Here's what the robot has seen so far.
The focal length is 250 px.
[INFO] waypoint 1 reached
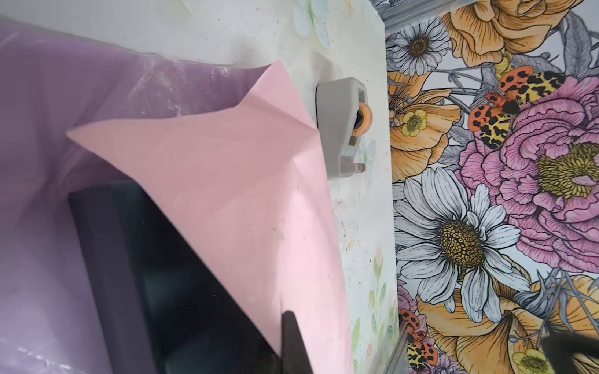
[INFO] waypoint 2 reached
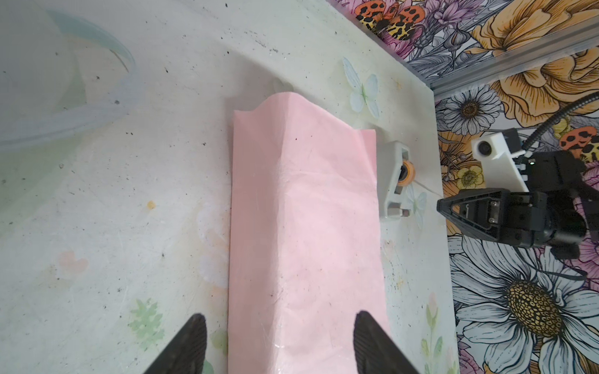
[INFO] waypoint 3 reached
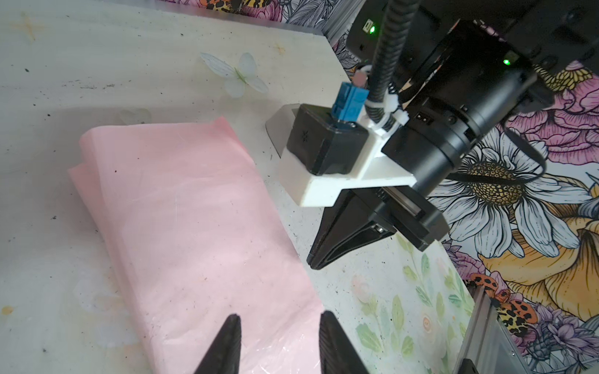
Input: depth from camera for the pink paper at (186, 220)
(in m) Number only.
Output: 0.194
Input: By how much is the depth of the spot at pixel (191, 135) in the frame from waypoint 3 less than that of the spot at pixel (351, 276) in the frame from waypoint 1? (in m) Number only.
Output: 0.174
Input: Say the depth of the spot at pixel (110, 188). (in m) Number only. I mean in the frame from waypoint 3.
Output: 0.170
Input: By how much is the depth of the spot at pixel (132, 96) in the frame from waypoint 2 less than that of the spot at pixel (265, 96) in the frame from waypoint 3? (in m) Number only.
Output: 0.239
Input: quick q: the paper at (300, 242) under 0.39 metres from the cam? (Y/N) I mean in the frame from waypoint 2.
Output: Y
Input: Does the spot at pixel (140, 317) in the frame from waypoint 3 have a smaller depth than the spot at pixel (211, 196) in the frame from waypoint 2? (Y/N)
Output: Y
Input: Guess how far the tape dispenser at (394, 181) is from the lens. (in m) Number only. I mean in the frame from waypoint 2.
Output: 0.391
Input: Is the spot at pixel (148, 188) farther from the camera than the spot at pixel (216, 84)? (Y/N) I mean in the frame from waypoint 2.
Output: N
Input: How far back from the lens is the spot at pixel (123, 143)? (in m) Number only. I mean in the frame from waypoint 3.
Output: 0.186
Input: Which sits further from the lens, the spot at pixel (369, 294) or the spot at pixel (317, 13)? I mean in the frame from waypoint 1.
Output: spot at pixel (369, 294)
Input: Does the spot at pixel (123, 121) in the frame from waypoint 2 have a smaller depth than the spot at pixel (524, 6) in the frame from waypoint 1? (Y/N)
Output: Y
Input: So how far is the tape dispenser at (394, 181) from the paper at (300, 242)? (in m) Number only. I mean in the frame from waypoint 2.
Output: 0.249
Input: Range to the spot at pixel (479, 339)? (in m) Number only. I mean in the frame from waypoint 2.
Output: 0.631
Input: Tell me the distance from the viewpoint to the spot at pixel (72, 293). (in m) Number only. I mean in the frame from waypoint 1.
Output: 0.118
